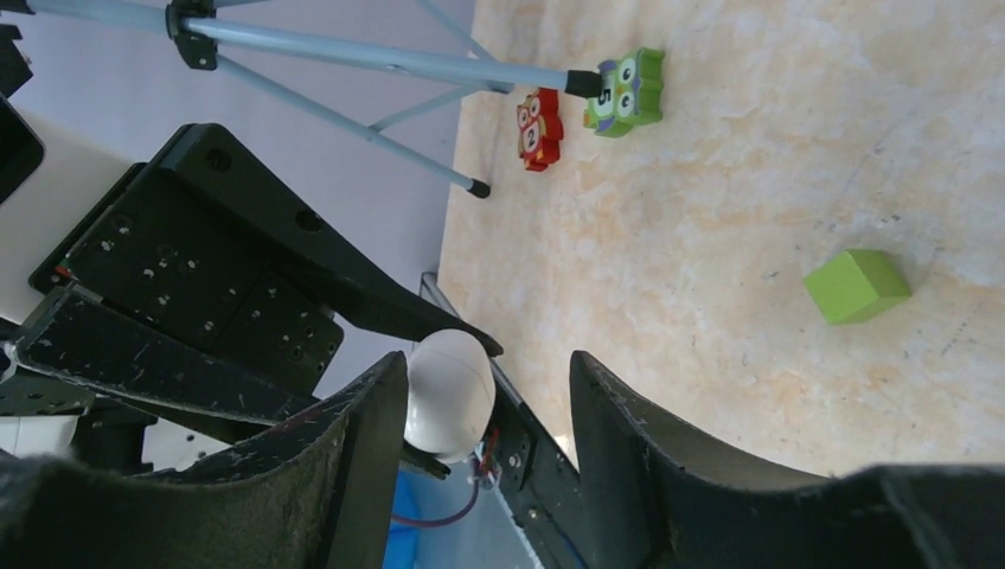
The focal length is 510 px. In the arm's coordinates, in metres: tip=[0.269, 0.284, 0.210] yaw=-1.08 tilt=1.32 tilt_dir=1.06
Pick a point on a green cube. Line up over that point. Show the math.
Green cube: pixel (856, 287)
Spot straight below the gripper: (873, 350)
Gap right in the picture ≈ 0.009 m (measured parallel to the ground, though from here the point appears left of the landing spot)
Gap up in the picture ≈ 0.027 m
Picture right, in the arm's axes = (cos(yaw), sin(yaw)) = (cos(-1.08), sin(-1.08)) = (0.471, -0.882)
Picture up, in the arm's axes = (-sin(yaw), cos(yaw)) = (0.882, 0.471)
Move = gap right × picture right + gap up × picture up = 0.009 × (0.471, -0.882) + 0.027 × (0.882, 0.471) = (0.028, 0.005) m
Target = tip + move = (0.269, 0.284) + (0.028, 0.005) = (0.297, 0.289) m
Distance to move = √(0.028² + 0.005²) = 0.028 m
Lined up to begin with (within 0.02 m)? 0.028 ≥ 0.02, so no
